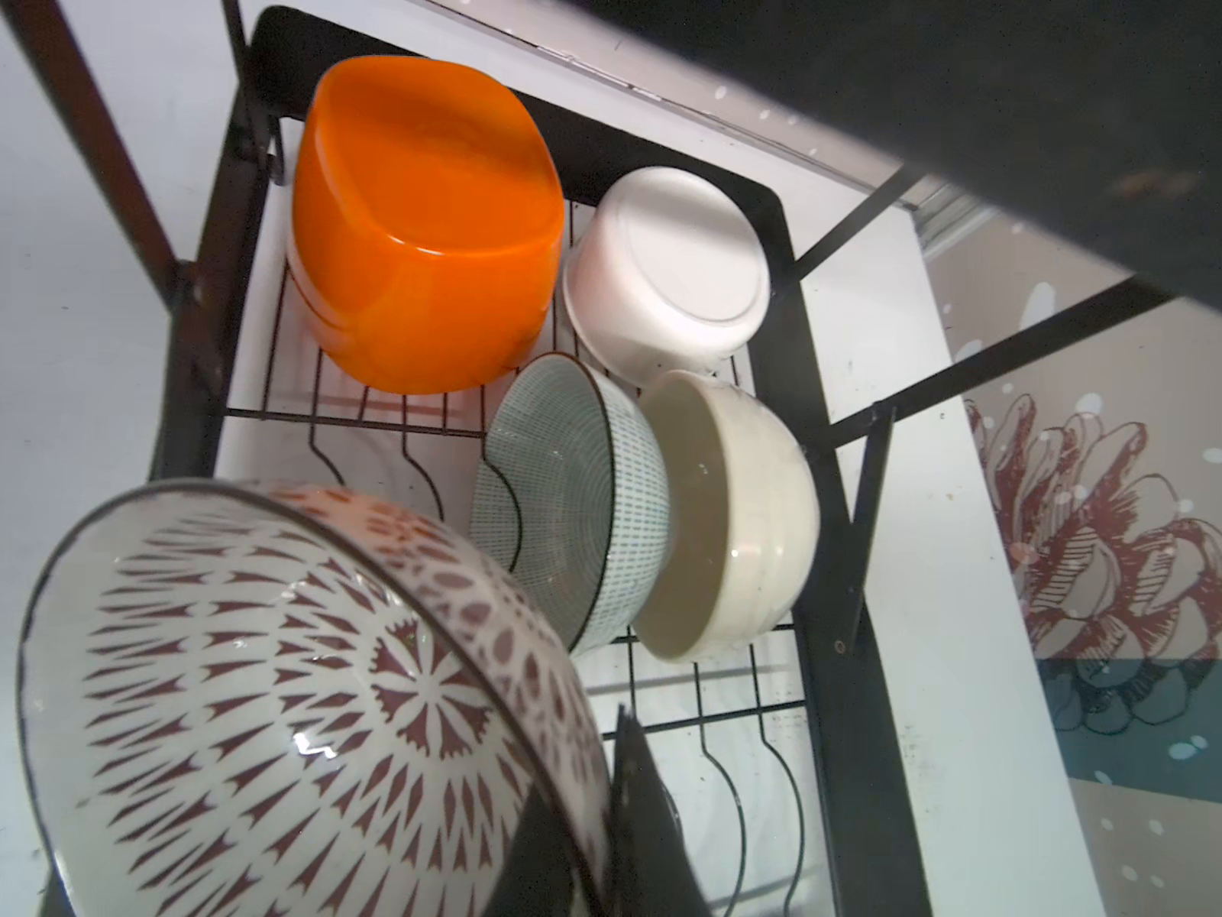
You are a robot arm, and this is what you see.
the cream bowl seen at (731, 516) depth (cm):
17
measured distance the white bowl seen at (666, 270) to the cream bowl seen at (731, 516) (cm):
13
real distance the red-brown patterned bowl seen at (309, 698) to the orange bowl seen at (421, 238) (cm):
13
